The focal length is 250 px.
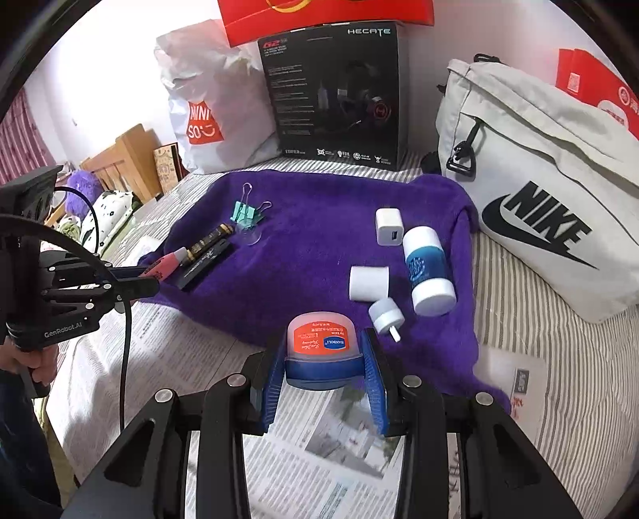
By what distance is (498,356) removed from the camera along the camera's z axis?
0.158 meters

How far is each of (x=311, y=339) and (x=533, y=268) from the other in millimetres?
257

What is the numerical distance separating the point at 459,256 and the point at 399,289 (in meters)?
0.064

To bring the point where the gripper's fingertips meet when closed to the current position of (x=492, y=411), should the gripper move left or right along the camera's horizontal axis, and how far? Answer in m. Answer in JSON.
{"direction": "right", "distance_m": 0.052}

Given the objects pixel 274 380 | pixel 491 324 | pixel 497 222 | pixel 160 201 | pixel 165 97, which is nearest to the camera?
pixel 274 380

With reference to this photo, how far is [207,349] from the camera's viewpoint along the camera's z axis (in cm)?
20.2

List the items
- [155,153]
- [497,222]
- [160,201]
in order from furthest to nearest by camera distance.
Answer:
[155,153]
[160,201]
[497,222]

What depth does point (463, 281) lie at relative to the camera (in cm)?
17.6

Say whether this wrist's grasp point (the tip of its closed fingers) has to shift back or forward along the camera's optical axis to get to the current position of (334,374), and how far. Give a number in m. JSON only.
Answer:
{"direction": "back", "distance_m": 0.036}

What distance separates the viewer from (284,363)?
0.330 feet

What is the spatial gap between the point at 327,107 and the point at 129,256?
1.263 feet

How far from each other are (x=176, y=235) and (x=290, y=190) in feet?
0.526

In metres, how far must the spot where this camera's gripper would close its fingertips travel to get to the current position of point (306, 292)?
0.098

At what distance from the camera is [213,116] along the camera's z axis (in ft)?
0.967

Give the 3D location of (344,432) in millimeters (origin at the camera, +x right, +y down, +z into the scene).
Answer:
(14, 115, 149)

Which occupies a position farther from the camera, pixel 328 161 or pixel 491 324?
pixel 328 161

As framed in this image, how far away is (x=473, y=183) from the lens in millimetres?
217

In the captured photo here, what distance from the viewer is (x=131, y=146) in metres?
0.584

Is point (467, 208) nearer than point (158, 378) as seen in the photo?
No

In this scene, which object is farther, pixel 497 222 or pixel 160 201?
pixel 160 201

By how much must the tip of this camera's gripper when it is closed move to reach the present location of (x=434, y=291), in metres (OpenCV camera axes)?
(0.080, -0.022, 0.039)

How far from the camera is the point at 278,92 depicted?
0.309 meters

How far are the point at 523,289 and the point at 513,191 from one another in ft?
0.336

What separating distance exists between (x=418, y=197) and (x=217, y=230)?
0.803ft

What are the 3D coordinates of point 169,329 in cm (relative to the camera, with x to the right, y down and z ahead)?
(-16.5, 6.2, 21.9)

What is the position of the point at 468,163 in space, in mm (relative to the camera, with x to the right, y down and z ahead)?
(152, -114, 211)

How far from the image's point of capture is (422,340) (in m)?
0.179
